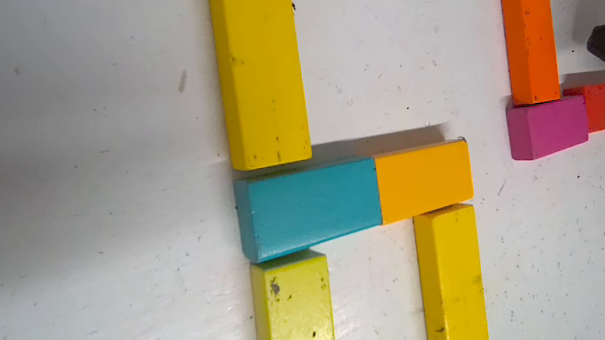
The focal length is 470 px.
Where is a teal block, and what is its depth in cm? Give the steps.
Location: (298, 209)
Edge pixels: (239, 222), (379, 199)
Apparent size = sqrt((379 - 239)^2 + (222 - 199)^2) = 142 px
Physical size ≈ 6.1 cm
Depth = focal length * physical size / apparent size = 470 * 6.1 / 142 = 20.2 cm
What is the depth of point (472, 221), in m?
0.236
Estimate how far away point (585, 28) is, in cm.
32.8
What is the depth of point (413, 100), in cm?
23.8
